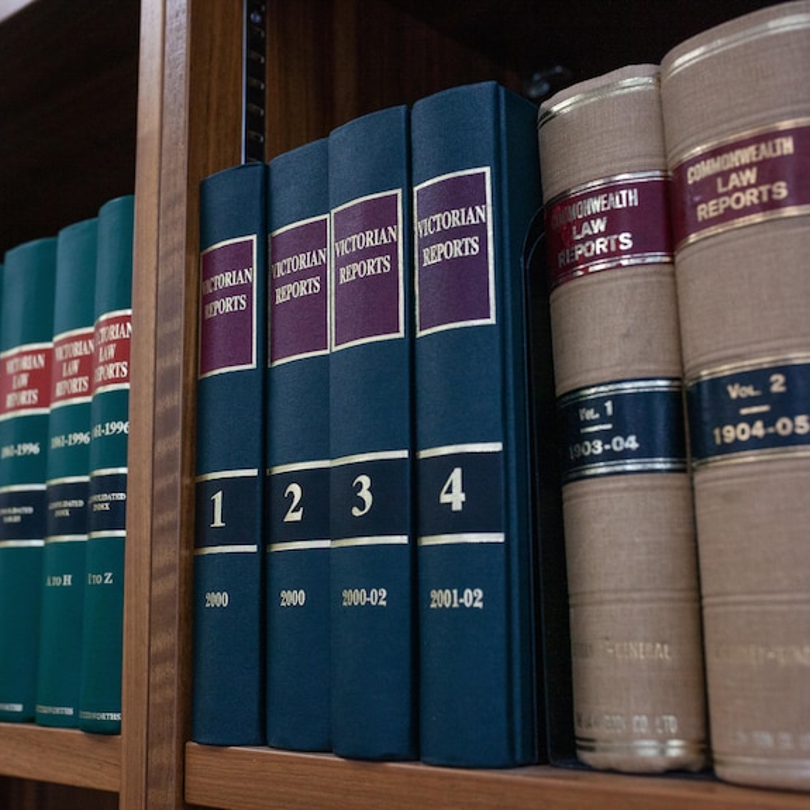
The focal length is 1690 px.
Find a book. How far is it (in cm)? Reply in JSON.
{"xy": [623, 426], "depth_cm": 60.7}
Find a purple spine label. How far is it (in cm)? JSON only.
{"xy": [454, 251], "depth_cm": 63.7}
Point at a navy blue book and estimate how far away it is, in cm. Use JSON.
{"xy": [472, 426], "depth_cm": 62.2}
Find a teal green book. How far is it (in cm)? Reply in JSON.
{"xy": [107, 471], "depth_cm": 75.3}
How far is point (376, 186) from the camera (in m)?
0.67
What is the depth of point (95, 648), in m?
0.74
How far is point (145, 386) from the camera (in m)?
0.73
